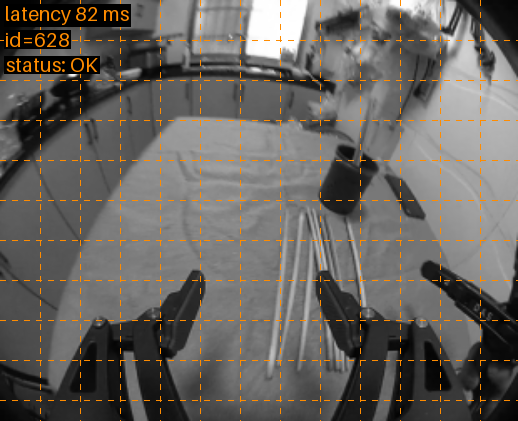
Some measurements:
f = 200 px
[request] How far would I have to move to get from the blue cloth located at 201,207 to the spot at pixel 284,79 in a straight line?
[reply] 135.6 centimeters
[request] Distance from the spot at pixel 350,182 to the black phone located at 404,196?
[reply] 27.1 centimeters
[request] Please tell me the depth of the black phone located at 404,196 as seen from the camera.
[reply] 41.5 centimeters
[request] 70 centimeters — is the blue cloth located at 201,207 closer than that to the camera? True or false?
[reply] true
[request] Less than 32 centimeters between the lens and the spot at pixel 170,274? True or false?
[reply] true
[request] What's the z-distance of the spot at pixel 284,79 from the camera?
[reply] 115.4 centimeters
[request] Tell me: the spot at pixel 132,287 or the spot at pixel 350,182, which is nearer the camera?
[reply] the spot at pixel 132,287
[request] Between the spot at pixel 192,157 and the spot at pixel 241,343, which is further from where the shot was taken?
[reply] the spot at pixel 192,157
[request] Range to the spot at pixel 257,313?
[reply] 19.9 centimeters
